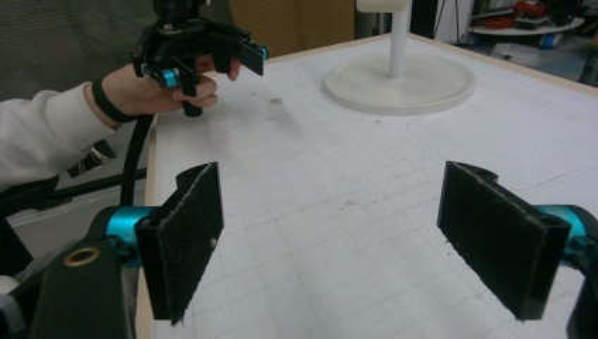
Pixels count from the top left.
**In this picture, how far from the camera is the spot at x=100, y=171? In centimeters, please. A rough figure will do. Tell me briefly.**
Roughly 158 cm from the viewpoint.

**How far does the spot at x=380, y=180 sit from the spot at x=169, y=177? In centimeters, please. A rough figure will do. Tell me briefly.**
About 21 cm apart.

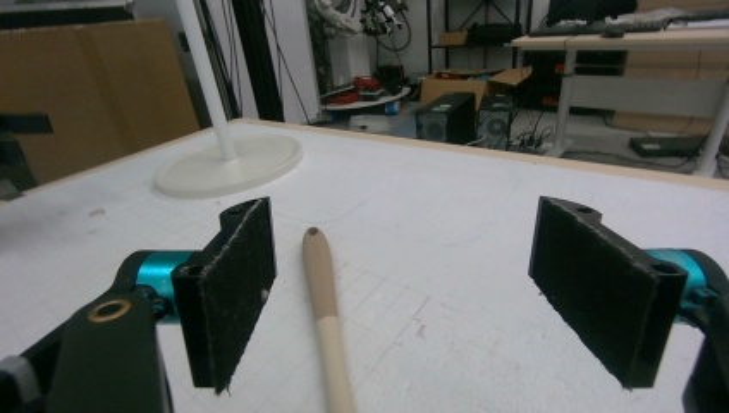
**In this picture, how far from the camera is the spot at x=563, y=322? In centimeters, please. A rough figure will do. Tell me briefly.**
Roughly 23 cm from the viewpoint.

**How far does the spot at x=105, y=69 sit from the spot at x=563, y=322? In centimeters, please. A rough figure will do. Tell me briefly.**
About 178 cm apart.

